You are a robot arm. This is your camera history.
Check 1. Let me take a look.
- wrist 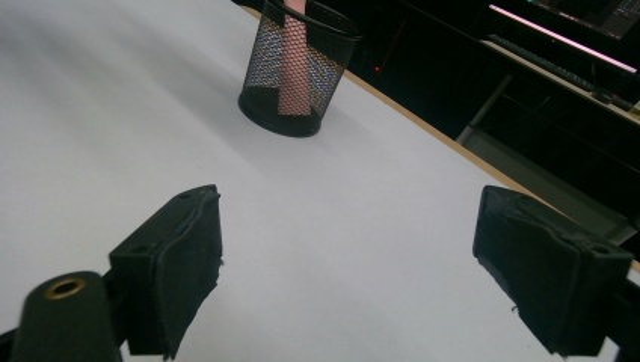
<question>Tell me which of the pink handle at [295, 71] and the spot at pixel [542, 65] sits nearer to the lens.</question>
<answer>Pretty sure it's the pink handle at [295, 71].</answer>
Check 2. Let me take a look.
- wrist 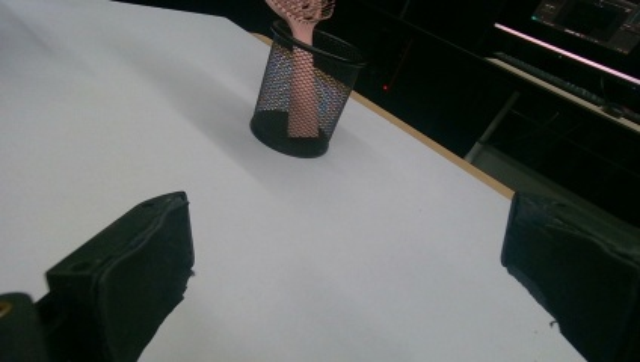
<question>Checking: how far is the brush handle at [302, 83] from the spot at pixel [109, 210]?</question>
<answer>About 16.9 centimetres, straight-line.</answer>
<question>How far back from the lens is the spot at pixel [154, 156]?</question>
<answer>Maybe 24.1 centimetres.</answer>
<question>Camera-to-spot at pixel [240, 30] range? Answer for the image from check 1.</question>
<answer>About 47.8 centimetres from the camera.</answer>
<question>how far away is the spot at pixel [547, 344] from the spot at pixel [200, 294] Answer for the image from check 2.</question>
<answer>My estimate is 23.1 centimetres.</answer>
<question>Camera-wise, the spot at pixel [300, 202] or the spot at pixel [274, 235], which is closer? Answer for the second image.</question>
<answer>It's the spot at pixel [274, 235].</answer>
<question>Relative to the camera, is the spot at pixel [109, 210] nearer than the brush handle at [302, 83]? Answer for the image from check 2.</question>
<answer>Yes</answer>
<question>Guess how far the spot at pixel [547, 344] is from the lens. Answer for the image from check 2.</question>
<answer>It's roughly 22.4 centimetres from the lens.</answer>
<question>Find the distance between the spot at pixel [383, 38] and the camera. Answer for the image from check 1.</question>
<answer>It's about 182.2 centimetres away.</answer>
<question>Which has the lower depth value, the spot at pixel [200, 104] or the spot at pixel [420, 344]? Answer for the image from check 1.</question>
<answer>The spot at pixel [420, 344] is closest.</answer>
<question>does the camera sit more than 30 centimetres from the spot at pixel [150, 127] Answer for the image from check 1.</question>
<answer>No</answer>
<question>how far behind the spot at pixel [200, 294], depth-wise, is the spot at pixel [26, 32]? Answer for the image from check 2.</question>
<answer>It's 15.1 centimetres deeper.</answer>
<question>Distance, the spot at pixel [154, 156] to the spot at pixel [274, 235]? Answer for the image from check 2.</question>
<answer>Somewhere around 10.9 centimetres.</answer>
